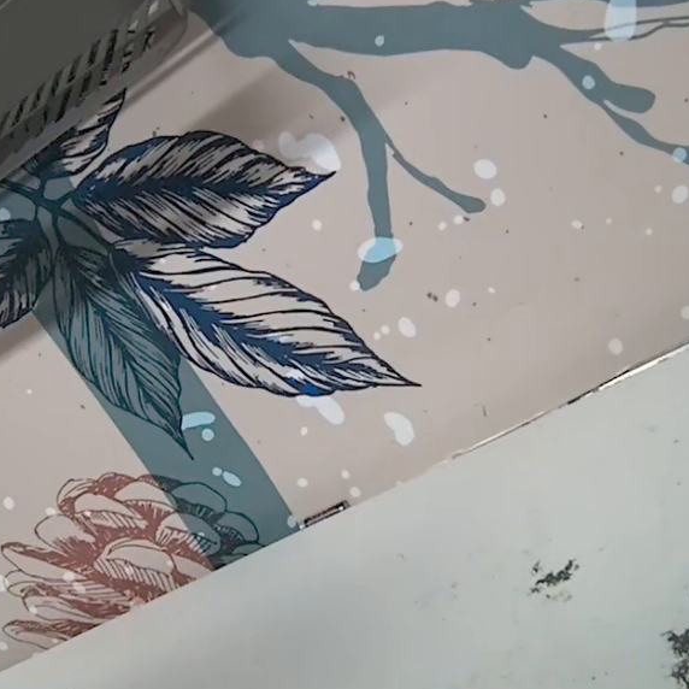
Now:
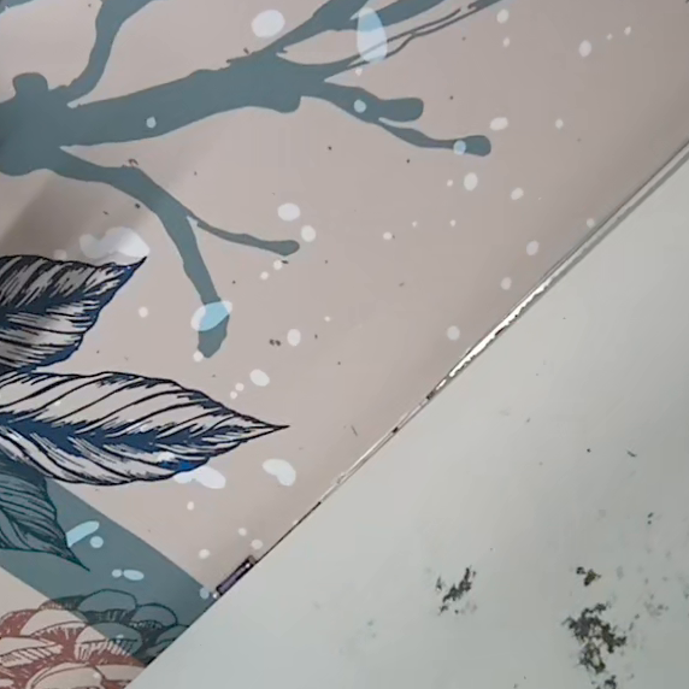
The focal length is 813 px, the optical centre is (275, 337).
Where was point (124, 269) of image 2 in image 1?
[312, 177]
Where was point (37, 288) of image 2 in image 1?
[228, 170]
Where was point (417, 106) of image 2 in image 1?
[647, 99]
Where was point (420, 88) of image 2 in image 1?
[657, 81]
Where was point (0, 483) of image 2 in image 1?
[140, 346]
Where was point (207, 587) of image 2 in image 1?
[296, 515]
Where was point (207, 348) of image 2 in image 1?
[366, 281]
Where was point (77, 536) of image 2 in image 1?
[192, 422]
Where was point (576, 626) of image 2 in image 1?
[676, 641]
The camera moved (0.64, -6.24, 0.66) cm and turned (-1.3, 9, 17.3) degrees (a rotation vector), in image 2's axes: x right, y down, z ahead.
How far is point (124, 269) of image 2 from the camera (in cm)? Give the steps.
Same point in image 1: (312, 177)
Lens distortion: small, but non-square pixels can throw off triangulation
Depth by eye ≈ 54.5 cm
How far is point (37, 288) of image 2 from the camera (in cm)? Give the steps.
Same point in image 1: (228, 170)
Lens distortion: small, but non-square pixels can throw off triangulation
Depth by eye ≈ 54.1 cm
